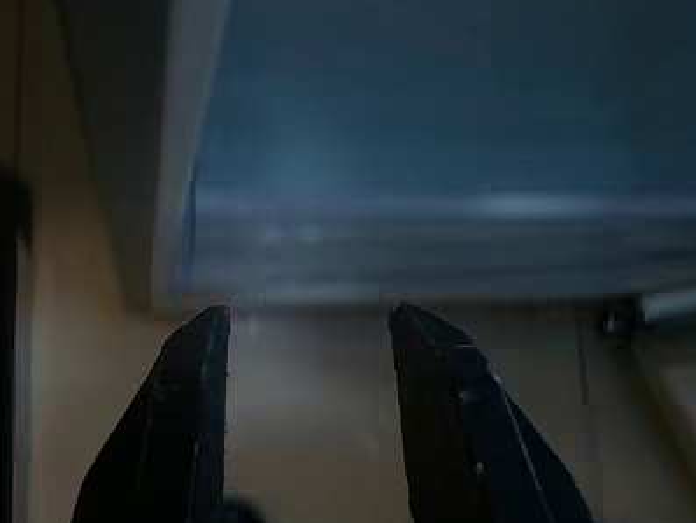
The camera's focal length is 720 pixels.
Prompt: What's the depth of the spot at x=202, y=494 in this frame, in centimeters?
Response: 7.4 centimeters.

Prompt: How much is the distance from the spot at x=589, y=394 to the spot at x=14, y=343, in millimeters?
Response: 522 millimeters.

